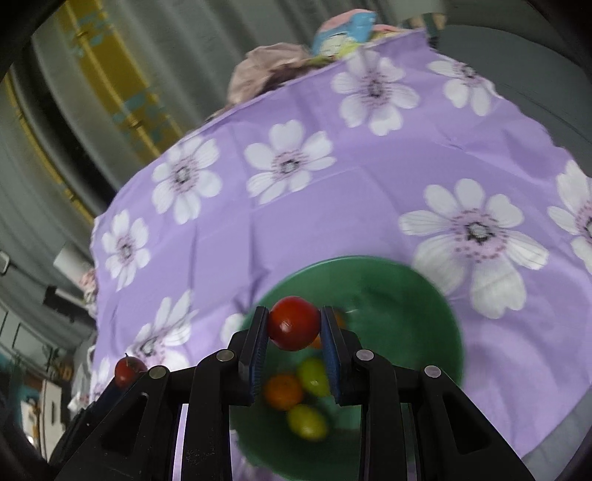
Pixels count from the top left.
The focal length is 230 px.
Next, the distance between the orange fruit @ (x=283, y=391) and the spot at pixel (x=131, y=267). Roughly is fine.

~64 cm

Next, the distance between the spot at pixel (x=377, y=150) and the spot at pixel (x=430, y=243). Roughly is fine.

~29 cm

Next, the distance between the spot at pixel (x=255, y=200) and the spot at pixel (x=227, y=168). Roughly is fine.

~13 cm

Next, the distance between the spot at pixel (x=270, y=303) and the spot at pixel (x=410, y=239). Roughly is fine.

~20 cm

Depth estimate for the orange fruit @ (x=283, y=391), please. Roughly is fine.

~19 cm

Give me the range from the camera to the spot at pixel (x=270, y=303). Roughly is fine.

~22 cm

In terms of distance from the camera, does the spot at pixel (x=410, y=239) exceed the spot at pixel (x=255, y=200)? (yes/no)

no

